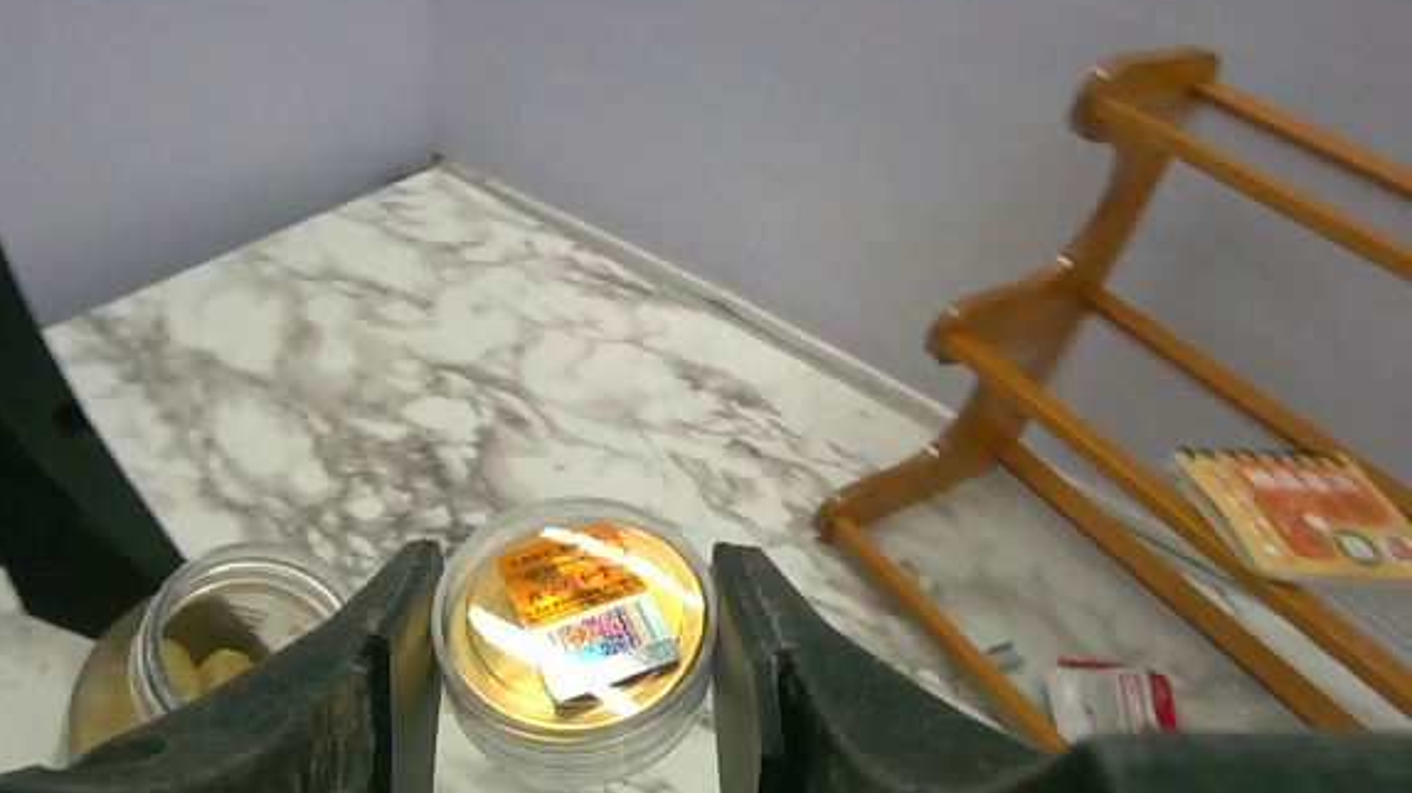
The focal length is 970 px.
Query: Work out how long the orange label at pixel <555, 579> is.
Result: 0.017 meters
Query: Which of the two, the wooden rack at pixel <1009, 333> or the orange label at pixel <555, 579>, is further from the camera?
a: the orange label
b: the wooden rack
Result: b
